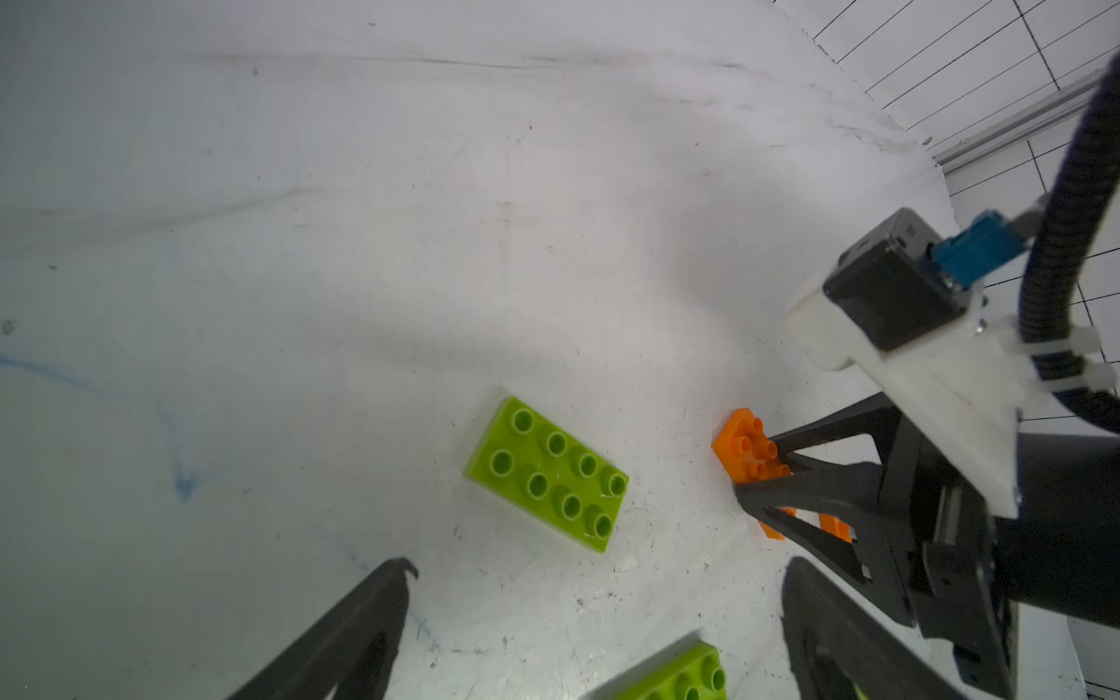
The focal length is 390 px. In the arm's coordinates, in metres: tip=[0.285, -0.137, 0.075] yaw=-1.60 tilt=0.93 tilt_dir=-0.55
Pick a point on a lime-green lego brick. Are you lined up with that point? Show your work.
Lime-green lego brick: at (531, 462)
Where the gripper would land if it went straight down: (484, 542)
Error right in the image ≈ 0.013 m
Error up in the image ≈ 0.026 m
Image right, in the arm's axes = (cos(yaw), sin(yaw)) = (cos(-1.60), sin(-1.60)) = (-0.029, -1.000)
Image up, in the arm's axes = (-sin(yaw), cos(yaw)) = (1.000, -0.029)
Move = error right × image right + error up × image up = 0.013 × (-0.029, -1.000) + 0.026 × (1.000, -0.029) = (0.026, -0.014) m
New position = tip + move = (0.285, -0.137) + (0.026, -0.014) = (0.311, -0.151) m
Distance to move = √(0.026² + (-0.014)²) = 0.030 m
Lined up (within 0.02 m)? 0.030 ≥ 0.02, so no
